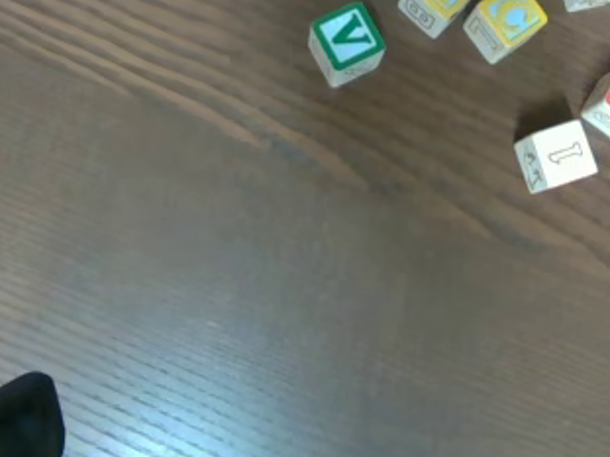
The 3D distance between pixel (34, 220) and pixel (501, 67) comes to 27 centimeters.
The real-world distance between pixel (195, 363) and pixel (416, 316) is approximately 12 centimeters.
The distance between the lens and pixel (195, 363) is 34 centimeters.
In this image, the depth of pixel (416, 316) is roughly 35 centimeters.
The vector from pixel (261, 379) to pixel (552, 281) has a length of 17 centimeters.
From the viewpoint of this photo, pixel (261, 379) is 34 centimeters away.
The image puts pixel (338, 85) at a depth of 35 centimeters.
